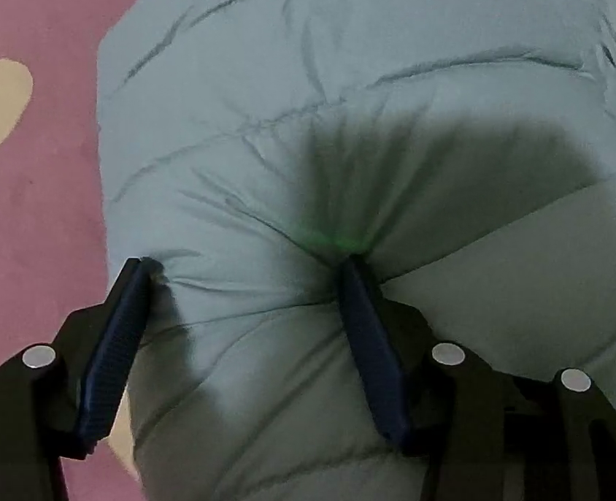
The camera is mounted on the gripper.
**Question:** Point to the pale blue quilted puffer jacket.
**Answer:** x=363, y=52

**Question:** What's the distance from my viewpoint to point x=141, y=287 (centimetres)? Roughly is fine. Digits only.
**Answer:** 11

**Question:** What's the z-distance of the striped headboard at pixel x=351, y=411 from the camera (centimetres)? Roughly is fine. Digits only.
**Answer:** not in view

